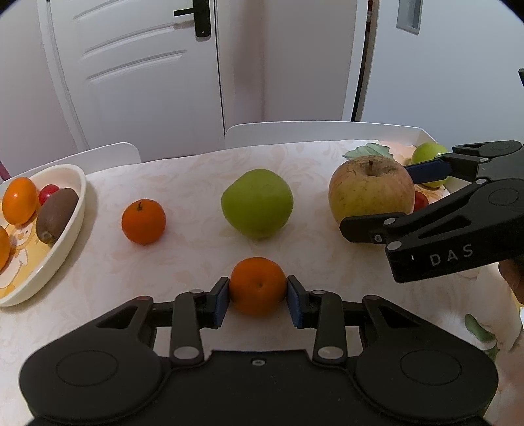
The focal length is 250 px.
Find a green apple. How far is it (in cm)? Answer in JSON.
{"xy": [257, 203], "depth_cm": 16.7}
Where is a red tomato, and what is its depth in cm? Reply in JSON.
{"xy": [421, 200], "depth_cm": 19.3}
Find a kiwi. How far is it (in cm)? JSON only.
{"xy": [55, 213], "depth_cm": 16.6}
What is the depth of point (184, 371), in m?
0.05
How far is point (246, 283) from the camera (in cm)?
13.4
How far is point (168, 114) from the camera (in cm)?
102.5
